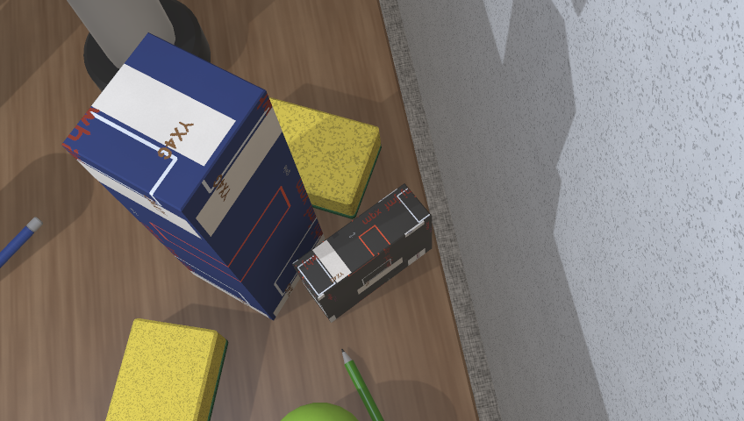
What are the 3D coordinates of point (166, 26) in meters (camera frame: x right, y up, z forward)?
(-0.156, 0.140, 0.584)

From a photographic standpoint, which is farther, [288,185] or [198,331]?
[198,331]

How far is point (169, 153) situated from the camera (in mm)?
359

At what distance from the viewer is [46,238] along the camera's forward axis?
0.588 m

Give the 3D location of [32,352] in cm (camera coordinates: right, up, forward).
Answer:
(-24.6, -10.3, 55.6)

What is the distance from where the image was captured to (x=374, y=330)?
54.4 cm

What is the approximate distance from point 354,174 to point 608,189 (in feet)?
0.581

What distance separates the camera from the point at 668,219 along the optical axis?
0.389 meters

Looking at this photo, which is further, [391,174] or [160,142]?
[391,174]

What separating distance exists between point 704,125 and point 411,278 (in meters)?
0.269

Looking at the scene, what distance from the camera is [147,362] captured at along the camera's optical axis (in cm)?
51.4

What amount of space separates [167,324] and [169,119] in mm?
203

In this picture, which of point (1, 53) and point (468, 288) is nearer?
point (1, 53)

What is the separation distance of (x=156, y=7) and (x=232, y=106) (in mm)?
239

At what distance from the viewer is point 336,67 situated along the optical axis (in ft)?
2.048

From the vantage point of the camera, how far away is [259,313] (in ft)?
1.819

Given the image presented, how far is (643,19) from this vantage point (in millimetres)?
368
